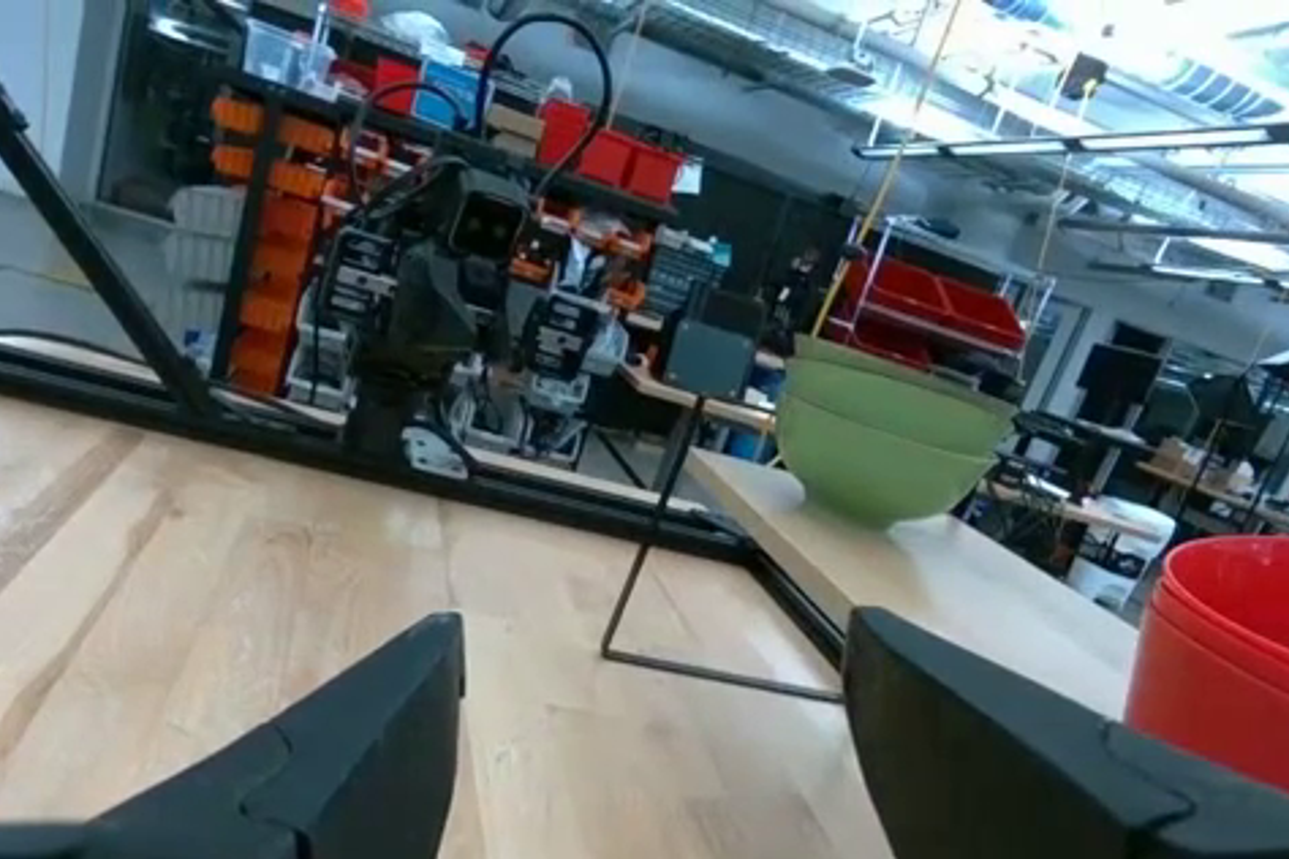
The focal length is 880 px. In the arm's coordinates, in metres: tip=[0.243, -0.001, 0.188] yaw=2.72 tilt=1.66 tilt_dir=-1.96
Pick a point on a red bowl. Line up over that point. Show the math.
Red bowl: at (1200, 705)
Where the gripper would land: below the picture
Gap right in the picture ≈ 0.172 m
Gap up in the picture ≈ 0.109 m
Picture right, in the arm's axes = (cos(yaw), sin(yaw)) = (cos(2.72), sin(2.72)) = (-0.912, 0.409)
Picture up, in the arm's axes = (-sin(yaw), cos(yaw)) = (-0.409, -0.912)
Move = gap right · picture right + gap up · picture up = 0.172 · (-0.912, 0.409) + 0.109 · (-0.409, -0.912) = (-0.201, -0.029) m
New position = tip + move = (0.243, -0.001) + (-0.201, -0.029) = (0.042, -0.030) m
Distance to move = √((-0.201)² + (-0.029)²) = 0.203 m
Lined up to begin with (within 0.02 m)? 0.203 ≥ 0.02, so no
